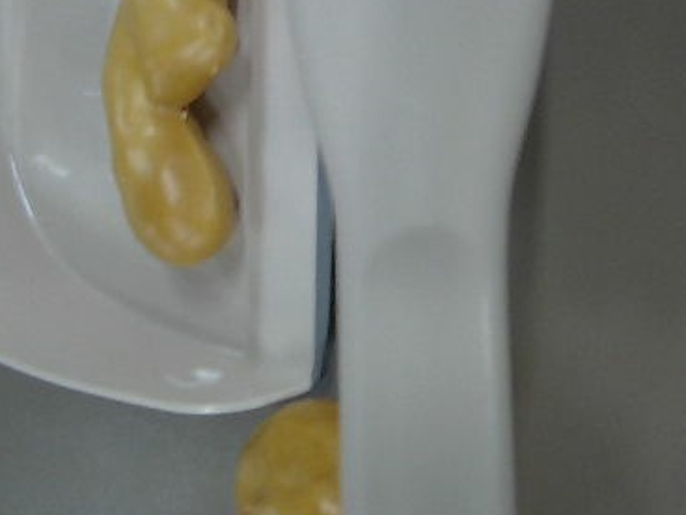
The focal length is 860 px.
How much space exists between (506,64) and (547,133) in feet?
0.407

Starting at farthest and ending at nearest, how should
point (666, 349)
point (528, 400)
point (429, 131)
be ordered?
point (528, 400) > point (666, 349) > point (429, 131)

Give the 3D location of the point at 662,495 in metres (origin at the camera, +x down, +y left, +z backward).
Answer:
(0.063, -0.085, -0.233)

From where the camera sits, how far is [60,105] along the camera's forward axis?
0.326m

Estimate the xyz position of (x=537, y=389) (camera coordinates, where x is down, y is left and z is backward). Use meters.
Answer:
(0.037, -0.055, -0.245)

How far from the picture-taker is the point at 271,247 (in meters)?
0.280

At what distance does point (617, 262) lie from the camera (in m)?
0.225

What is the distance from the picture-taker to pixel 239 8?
0.268 metres

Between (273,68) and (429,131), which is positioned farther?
(273,68)

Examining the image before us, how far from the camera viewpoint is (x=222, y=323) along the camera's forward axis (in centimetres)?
29.9

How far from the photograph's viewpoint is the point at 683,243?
215 millimetres

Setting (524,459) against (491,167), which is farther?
(524,459)

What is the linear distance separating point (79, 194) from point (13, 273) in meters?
0.038

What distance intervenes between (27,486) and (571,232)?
0.284 metres

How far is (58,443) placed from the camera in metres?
0.376

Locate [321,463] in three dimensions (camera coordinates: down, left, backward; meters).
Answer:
(0.058, 0.006, -0.247)

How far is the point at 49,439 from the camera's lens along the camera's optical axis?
380mm

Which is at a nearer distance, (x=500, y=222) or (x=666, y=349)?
(x=500, y=222)

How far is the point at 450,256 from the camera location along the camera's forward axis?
11.3cm

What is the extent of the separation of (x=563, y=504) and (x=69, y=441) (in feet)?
0.713

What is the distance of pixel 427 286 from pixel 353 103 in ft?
0.084

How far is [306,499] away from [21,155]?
186 millimetres

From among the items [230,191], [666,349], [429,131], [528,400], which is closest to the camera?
[429,131]
